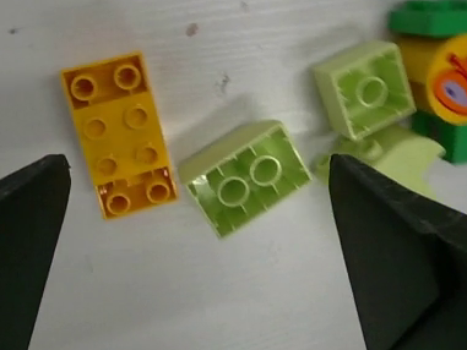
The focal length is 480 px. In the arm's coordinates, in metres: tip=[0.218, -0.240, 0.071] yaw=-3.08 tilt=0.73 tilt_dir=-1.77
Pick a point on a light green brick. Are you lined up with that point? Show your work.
Light green brick: at (244, 173)
Where the gripper would land if it went straight down: (170, 125)
Error right in the picture: about 0.028 m
Error up in the picture: about -0.018 m
Picture right, in the arm's axes = (cos(yaw), sin(yaw)) = (cos(-3.08), sin(-3.08)) = (-0.998, -0.062)
Picture up, in the arm's axes = (-sin(yaw), cos(yaw)) = (0.062, -0.998)
Move = error right * picture right + error up * picture up = 0.028 * (-0.998, -0.062) + (-0.018) * (0.062, -0.998) = (-0.029, 0.016) m
New position = tip + move = (0.218, -0.240) + (-0.029, 0.016) = (0.189, -0.224) m
Length of the move = sqrt((-0.029)^2 + 0.016^2) = 0.033 m
Lined up (within 0.02 m)? 0.033 >= 0.02, so no
